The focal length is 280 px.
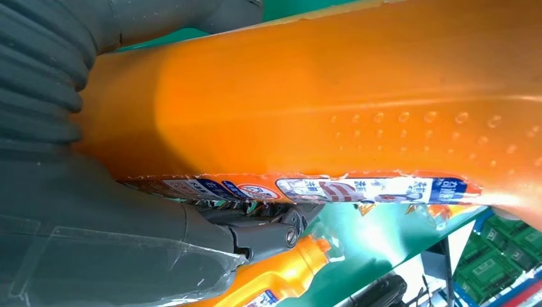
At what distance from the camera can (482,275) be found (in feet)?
7.651

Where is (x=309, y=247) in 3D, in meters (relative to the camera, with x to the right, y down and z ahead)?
(0.056, 0.129, 0.391)

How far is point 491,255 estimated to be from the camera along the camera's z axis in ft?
8.036

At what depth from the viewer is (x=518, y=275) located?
2361 mm

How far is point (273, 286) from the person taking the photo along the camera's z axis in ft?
1.211

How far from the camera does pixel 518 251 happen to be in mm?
2477

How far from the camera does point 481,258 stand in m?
2.442

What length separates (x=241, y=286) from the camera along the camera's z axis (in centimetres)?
35.6

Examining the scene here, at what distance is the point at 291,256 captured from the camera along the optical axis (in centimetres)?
37.8

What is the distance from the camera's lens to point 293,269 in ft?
1.226
